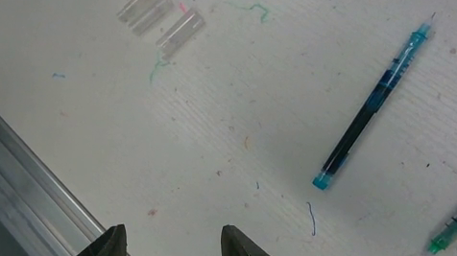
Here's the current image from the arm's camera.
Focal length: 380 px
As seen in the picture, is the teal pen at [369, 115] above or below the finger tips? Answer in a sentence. In the picture, the teal pen at [369, 115] is above the finger tips.
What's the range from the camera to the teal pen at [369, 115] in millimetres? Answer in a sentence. I'd say 234 millimeters.
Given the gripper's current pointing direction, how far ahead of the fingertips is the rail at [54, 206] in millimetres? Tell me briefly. Estimated 125 millimeters.
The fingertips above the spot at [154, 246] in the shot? Yes.
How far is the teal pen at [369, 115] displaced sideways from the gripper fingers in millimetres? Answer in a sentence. My estimate is 121 millimeters right.
